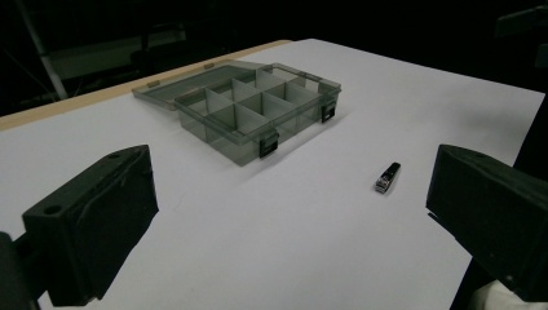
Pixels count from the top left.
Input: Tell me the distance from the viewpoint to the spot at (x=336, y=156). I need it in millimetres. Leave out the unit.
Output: 335
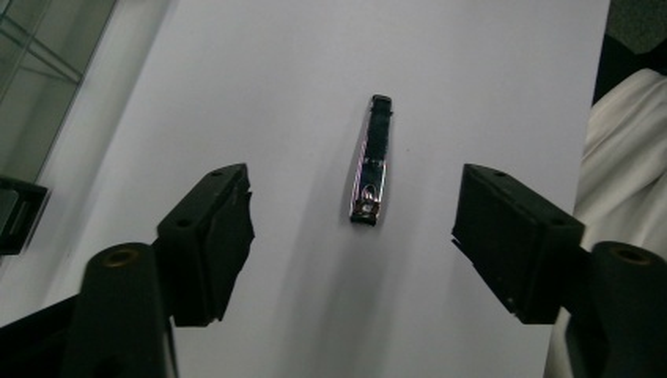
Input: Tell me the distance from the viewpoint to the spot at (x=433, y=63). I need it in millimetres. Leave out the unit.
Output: 159
